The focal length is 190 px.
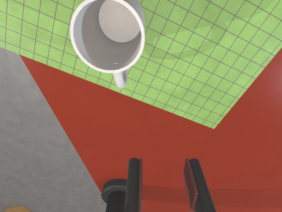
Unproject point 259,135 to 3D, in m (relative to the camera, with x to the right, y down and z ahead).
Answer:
(0.234, 0.059, 0.371)

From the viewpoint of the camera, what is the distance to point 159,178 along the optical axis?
1.459 ft

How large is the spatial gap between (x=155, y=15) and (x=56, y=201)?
6.330 feet

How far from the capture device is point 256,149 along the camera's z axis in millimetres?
391

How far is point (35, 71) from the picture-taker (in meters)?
0.305

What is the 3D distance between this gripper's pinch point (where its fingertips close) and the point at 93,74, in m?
0.218

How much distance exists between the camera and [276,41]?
0.275 m

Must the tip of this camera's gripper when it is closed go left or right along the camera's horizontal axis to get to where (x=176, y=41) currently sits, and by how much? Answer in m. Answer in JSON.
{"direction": "right", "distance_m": 0.036}

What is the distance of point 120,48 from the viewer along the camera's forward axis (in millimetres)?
247

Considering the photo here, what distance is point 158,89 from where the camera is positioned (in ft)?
1.046

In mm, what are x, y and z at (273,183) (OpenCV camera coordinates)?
(318, 185, 449)

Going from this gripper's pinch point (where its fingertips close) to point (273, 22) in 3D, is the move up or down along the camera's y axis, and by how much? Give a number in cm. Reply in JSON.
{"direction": "up", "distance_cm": 15.9}

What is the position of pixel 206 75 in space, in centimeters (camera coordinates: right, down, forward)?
(10.6, -5.0, 30.4)

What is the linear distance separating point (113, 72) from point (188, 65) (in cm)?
15.5

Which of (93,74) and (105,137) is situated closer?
(93,74)

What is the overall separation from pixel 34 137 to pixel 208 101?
4.326 ft

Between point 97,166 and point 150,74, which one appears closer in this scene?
point 150,74

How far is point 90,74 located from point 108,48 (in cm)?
8.3

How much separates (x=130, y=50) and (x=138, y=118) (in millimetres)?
159

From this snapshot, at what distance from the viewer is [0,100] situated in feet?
3.770

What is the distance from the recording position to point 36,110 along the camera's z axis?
3.895 feet

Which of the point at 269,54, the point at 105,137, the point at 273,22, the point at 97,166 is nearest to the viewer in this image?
the point at 273,22

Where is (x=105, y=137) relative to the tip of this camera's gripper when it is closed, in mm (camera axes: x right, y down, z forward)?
(-87, 22, 246)

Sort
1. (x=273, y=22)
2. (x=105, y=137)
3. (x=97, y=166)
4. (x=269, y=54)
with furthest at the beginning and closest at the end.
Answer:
(x=97, y=166) > (x=105, y=137) > (x=269, y=54) > (x=273, y=22)

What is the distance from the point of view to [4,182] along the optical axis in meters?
1.582

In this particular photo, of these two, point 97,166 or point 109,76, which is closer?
point 109,76

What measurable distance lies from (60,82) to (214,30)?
0.254m
